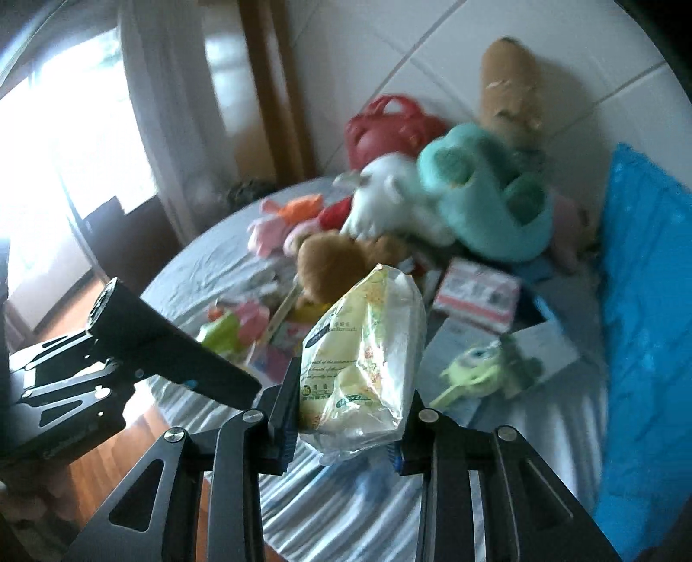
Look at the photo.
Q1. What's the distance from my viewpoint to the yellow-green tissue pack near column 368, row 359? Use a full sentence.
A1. In camera coordinates, the yellow-green tissue pack near column 368, row 359 has a depth of 9.4 centimeters.

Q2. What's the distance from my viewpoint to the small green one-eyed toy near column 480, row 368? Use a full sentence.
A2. In camera coordinates, the small green one-eyed toy near column 480, row 368 has a depth of 24.4 centimeters.

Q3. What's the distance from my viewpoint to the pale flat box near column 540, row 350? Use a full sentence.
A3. In camera coordinates, the pale flat box near column 540, row 350 has a depth of 26.7 centimeters.

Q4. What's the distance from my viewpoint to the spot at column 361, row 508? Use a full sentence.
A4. In camera coordinates, the spot at column 361, row 508 has a depth of 21.6 centimeters.

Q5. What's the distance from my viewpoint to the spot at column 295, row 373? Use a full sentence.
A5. In camera coordinates, the spot at column 295, row 373 has a depth of 10.3 centimeters.

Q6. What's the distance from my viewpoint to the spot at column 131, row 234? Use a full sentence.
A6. In camera coordinates, the spot at column 131, row 234 has a depth of 129.2 centimeters.

